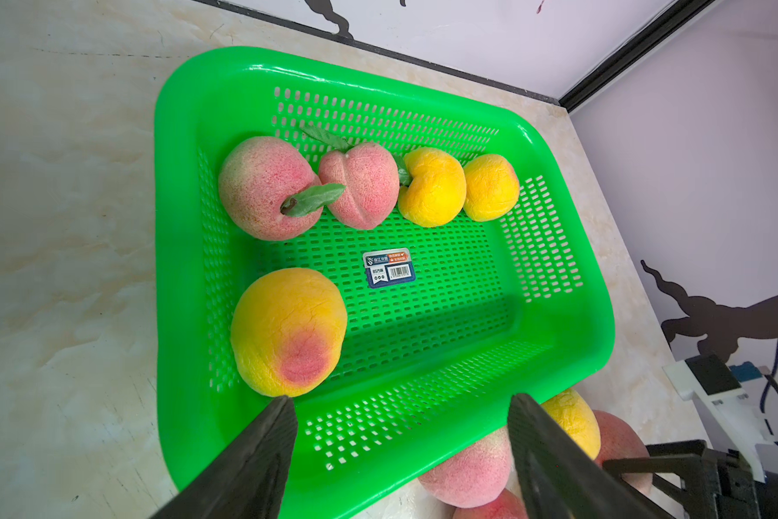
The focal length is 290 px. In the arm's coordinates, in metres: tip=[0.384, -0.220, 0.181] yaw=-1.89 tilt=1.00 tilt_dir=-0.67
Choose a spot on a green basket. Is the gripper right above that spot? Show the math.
Green basket: pixel (498, 325)
Going straight down, the gripper lands at: (300, 402)
Offset right in the picture: about 0.218 m
Offset up in the picture: about 0.074 m
Picture right, in the arm's axes = (cos(yaw), sin(yaw)) = (cos(-1.89), sin(-1.89)) = (-0.314, -0.949)
Picture up, in the arm's axes = (-sin(yaw), cos(yaw)) = (0.949, -0.314)
Move = offset right * picture right + offset up * picture up = 0.218 * (-0.314, -0.949) + 0.074 * (0.949, -0.314) = (0.002, -0.230) m
Target = tip + move = (0.384, -0.220) + (0.002, -0.230) = (0.386, -0.450) m
Length of the move = sqrt(0.002^2 + (-0.230)^2) = 0.230 m
Lined up (within 0.02 m)? 0.230 >= 0.02, so no
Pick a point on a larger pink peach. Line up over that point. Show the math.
Larger pink peach: pixel (266, 171)
Going straight down, the gripper lands at: (300, 402)
Offset right in the picture: about -0.054 m
Offset up in the picture: about 0.129 m
Picture right, in the arm's axes = (cos(yaw), sin(yaw)) = (cos(-1.89), sin(-1.89)) = (-0.314, -0.949)
Picture up, in the arm's axes = (-sin(yaw), cos(yaw)) = (0.949, -0.314)
Move = offset right * picture right + offset up * picture up = -0.054 * (-0.314, -0.949) + 0.129 * (0.949, -0.314) = (0.139, 0.011) m
Target = tip + move = (0.384, -0.220) + (0.139, 0.011) = (0.523, -0.209) m
Length of the move = sqrt(0.139^2 + 0.011^2) = 0.139 m
Lined up before moving (within 0.02 m)? 0.139 >= 0.02, so no
